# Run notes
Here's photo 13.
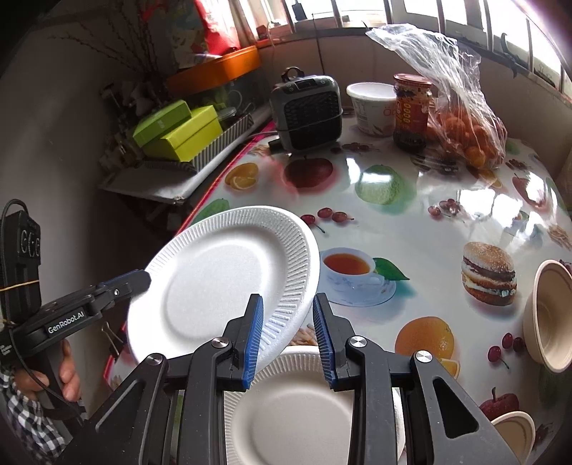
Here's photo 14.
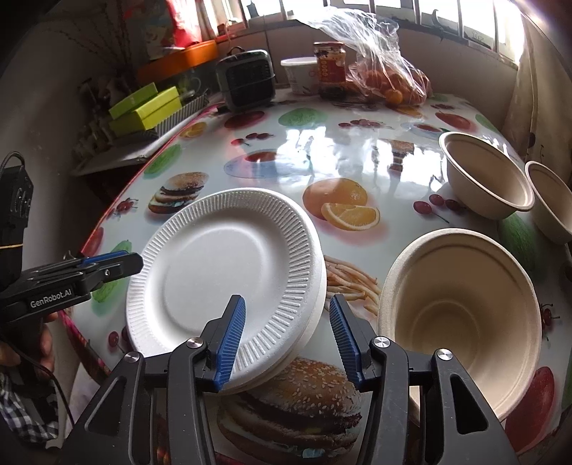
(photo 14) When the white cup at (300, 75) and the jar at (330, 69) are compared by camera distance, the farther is the white cup.
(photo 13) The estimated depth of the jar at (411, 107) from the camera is 10.1 inches.
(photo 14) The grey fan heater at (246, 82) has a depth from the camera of 14.3 inches.
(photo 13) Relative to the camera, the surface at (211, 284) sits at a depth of 6.6 inches.
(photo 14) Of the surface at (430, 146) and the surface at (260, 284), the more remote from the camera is the surface at (430, 146).
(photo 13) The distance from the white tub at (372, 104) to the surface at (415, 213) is 8.5 inches.
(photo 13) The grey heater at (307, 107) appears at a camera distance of 11.7 inches.
